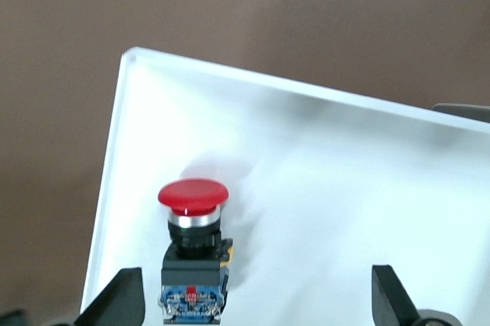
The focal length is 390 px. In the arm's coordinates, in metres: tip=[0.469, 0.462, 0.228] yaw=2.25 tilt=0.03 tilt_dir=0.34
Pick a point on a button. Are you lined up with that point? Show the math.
Button: at (193, 241)
Going straight down, the gripper lands at: (265, 204)
Offset right in the image ≈ -0.038 m
Offset up in the image ≈ -0.007 m
Image right, in the arm's axes = (cos(yaw), sin(yaw)) = (cos(2.25), sin(2.25)) = (-0.628, 0.778)
Image up, in the arm's axes = (-sin(yaw), cos(yaw)) = (-0.778, -0.628)
Move = offset right × image right + offset up × image up = -0.038 × (-0.628, 0.778) + (-0.007) × (-0.778, -0.628) = (0.029, -0.025) m
Target = tip + move = (0.469, 0.462) + (0.029, -0.025) = (0.498, 0.437) m
Length of the move = √(0.029² + (-0.025)²) = 0.038 m
Lined up (within 0.02 m)? 0.038 ≥ 0.02, so no
